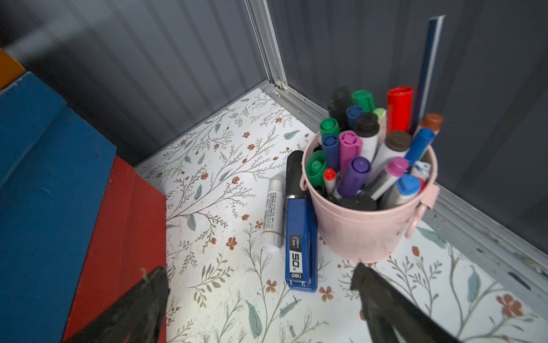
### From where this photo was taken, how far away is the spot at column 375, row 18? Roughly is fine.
22cm.

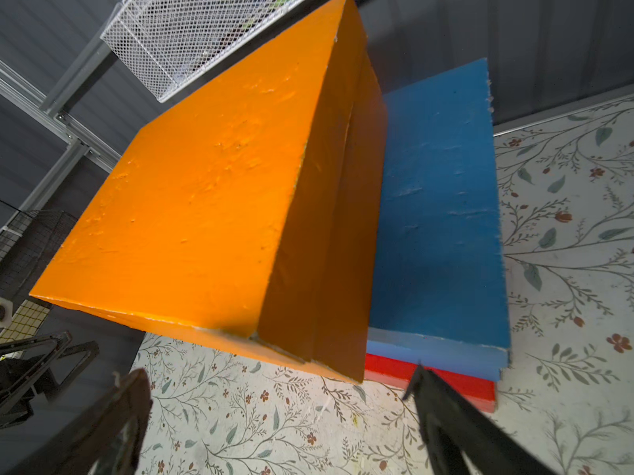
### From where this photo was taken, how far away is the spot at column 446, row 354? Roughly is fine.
21cm.

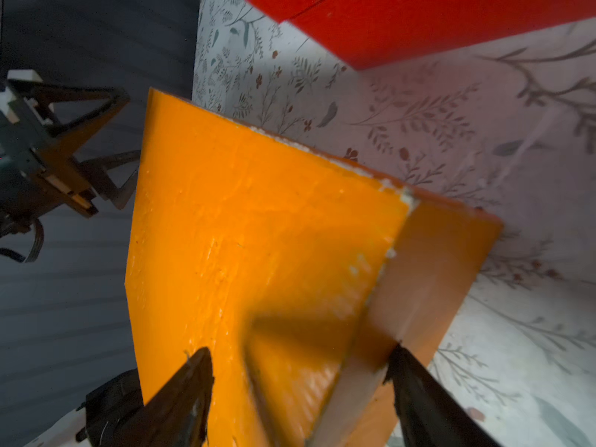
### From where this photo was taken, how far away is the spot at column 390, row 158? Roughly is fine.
18cm.

